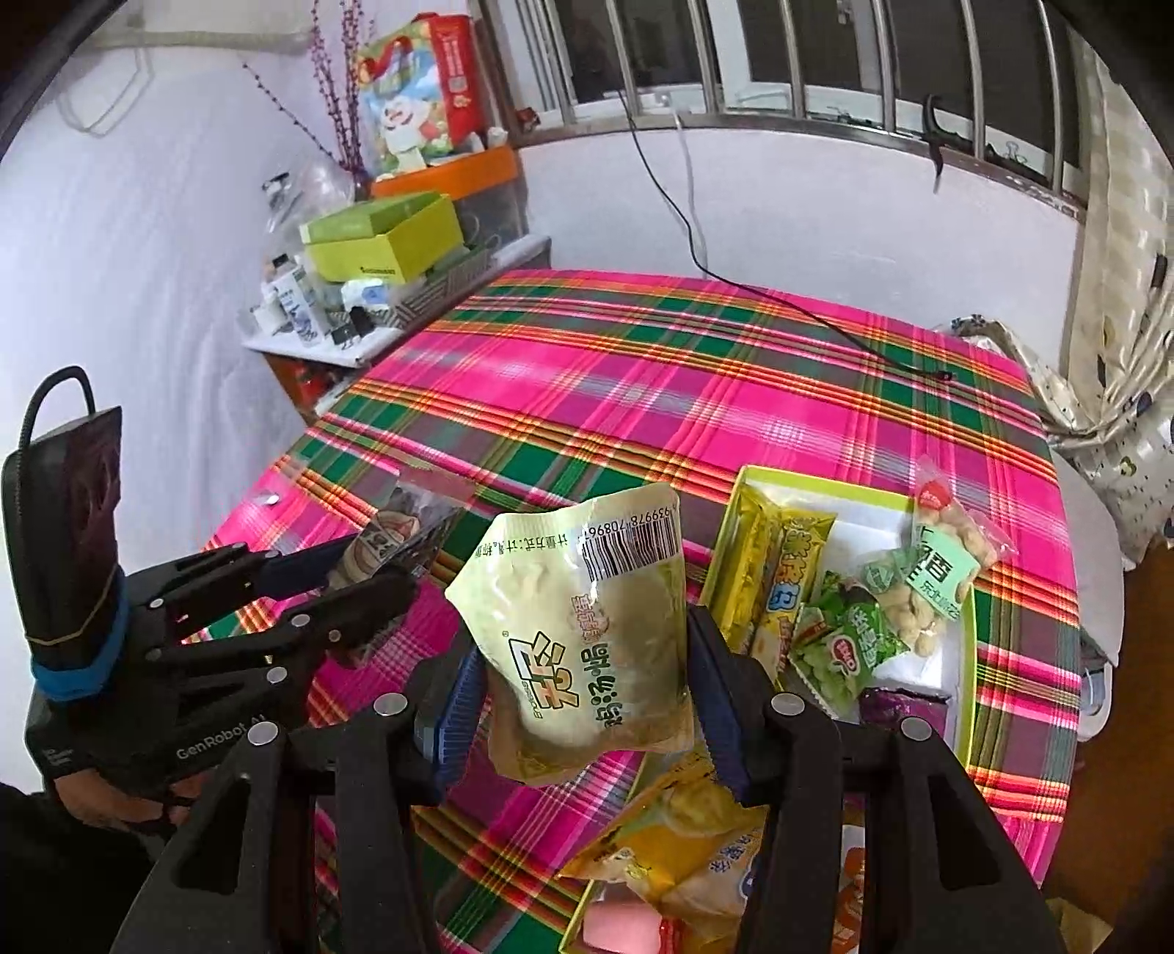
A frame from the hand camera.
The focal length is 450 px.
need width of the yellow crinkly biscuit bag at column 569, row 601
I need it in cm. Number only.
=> 4.8
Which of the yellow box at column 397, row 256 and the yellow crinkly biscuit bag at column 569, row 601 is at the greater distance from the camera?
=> yellow box
